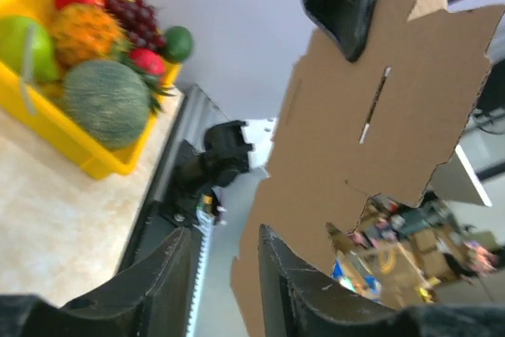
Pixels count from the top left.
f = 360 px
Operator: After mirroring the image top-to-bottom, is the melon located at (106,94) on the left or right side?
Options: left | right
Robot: left
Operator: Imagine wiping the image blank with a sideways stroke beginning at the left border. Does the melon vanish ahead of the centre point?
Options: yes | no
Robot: yes
